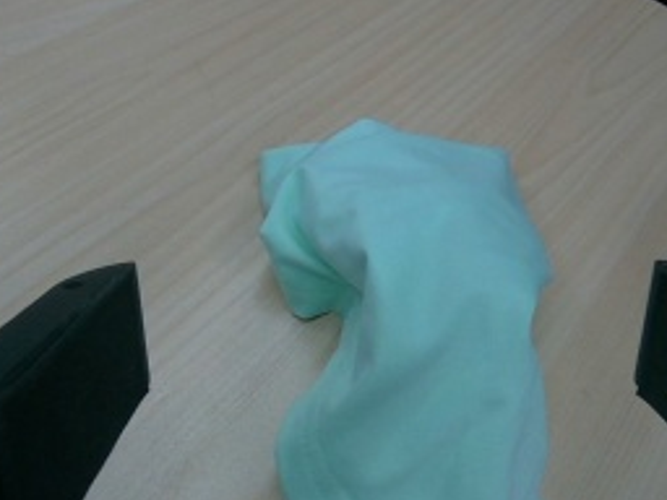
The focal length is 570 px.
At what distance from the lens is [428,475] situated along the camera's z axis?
0.531 ft

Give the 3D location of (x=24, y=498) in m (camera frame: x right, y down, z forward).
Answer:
(-0.036, 0.029, 0.066)

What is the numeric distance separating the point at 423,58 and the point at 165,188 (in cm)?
16.6

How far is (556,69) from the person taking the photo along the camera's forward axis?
1.092ft

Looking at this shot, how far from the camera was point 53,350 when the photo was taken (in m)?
0.071

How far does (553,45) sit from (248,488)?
306mm

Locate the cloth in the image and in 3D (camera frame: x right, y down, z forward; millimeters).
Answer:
(415,324), at (23, 21, 160)

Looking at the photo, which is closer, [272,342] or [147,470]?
[147,470]

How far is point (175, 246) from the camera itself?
0.237m

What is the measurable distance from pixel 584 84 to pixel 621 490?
227 millimetres

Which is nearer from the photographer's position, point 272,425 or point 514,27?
point 272,425

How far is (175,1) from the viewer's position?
324mm

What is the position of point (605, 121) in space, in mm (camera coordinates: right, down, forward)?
(154, -73, 313)

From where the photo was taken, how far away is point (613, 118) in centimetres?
31.5

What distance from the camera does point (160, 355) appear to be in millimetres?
212

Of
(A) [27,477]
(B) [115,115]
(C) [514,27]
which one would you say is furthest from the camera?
(C) [514,27]

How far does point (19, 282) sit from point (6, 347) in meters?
0.171

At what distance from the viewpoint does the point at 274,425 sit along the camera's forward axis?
20.2cm
